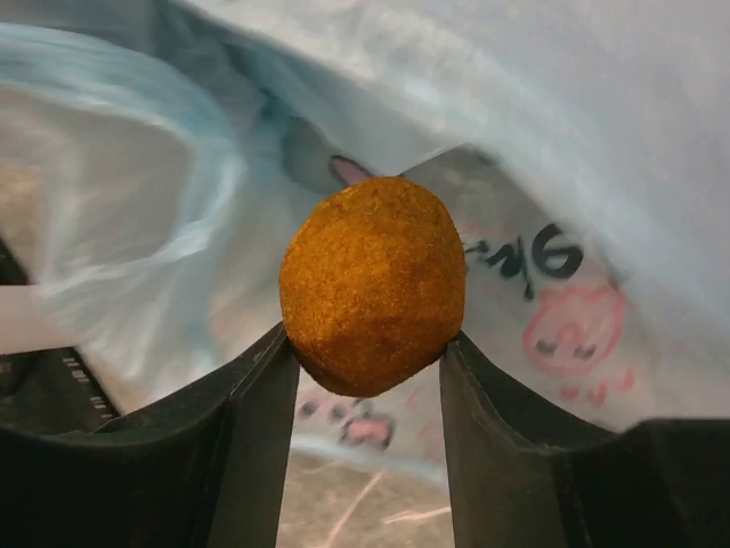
What's the difference between how far the spot at <395, 501> is and how far the spot at <528, 370> is from the camera?
(1) 0.039 metres
(2) 0.064 metres
(1) 0.039 metres
Of the two, the spot at <204, 344> and the spot at <120, 443>, which is closest to the camera?
(1) the spot at <120, 443>
(2) the spot at <204, 344>
(1) the spot at <120, 443>
What is the distance between the camera and the spot at <386, 375>?
(1) 0.086 metres
(2) 0.121 metres
(2) 0.121 metres
How far back is the spot at <629, 63> relative to the spot at <116, 429>, as seen by the camera?
(1) 0.208 metres
(2) 0.334 metres
(3) 0.130 metres
(4) 0.081 metres
(3) 0.130 metres
Please give distance of the spot at <386, 375> from the spot at <120, 443>.
(1) 0.073 metres
(2) 0.152 metres
(1) 0.073 metres
